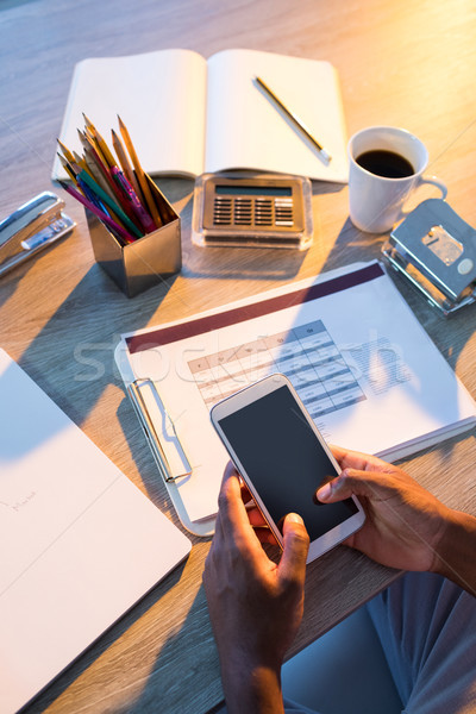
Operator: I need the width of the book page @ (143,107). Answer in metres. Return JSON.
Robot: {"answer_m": 0.151}
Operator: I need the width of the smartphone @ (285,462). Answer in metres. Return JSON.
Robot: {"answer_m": 0.075}
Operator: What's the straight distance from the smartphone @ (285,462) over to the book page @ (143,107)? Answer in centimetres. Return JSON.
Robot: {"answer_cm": 44.2}
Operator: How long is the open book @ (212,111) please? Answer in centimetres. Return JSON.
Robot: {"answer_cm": 30.5}
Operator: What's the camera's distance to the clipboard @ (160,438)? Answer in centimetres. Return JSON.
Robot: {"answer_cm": 72.6}
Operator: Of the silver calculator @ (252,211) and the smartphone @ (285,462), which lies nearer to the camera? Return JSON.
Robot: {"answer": "smartphone"}
